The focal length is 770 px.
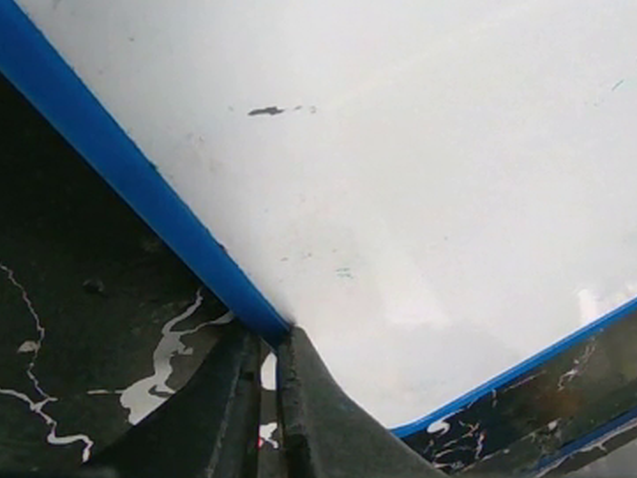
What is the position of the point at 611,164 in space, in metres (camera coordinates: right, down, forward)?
(0.058, -0.015, 0.154)

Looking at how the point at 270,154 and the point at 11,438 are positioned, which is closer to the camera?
the point at 270,154

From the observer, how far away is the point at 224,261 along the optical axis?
0.121m

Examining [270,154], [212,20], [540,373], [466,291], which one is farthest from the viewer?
[540,373]

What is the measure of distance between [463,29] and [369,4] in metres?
0.017

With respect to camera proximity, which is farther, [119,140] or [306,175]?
[306,175]

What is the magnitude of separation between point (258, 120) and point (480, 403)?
178 mm

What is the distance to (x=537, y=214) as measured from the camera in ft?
0.513

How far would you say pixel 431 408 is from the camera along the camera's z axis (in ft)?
0.712

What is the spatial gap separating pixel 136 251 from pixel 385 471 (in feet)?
0.185

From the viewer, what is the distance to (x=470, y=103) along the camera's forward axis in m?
0.119

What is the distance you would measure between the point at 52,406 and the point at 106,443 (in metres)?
0.024

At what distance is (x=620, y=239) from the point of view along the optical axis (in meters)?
0.184

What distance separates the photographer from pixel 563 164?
146mm

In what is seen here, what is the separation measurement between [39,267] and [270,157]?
3.7cm

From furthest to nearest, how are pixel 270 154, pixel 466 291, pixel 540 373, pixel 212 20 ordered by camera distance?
pixel 540 373
pixel 466 291
pixel 270 154
pixel 212 20

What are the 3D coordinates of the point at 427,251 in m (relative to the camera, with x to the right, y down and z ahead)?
(0.021, 0.002, 0.148)

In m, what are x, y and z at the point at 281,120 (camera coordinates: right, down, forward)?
(-0.005, -0.016, 0.104)

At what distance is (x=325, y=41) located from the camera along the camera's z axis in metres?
0.097

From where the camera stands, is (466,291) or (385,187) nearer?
(385,187)

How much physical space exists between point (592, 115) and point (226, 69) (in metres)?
0.074

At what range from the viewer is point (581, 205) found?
16.2 cm

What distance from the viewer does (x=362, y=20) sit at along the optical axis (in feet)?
0.317
